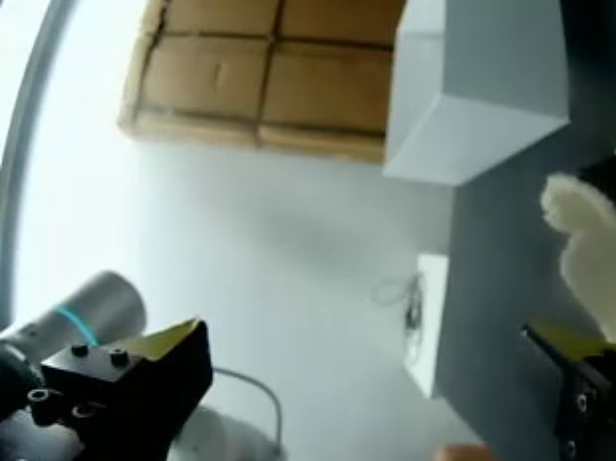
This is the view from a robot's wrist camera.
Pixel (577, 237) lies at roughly 17.8 cm from the camera.
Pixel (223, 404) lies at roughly 155.3 cm from the camera.
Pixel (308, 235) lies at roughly 157.3 cm from the camera.
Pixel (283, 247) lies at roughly 157.8 cm from the camera.
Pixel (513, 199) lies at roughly 47.9 cm from the camera.
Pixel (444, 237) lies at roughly 153.6 cm from the camera.
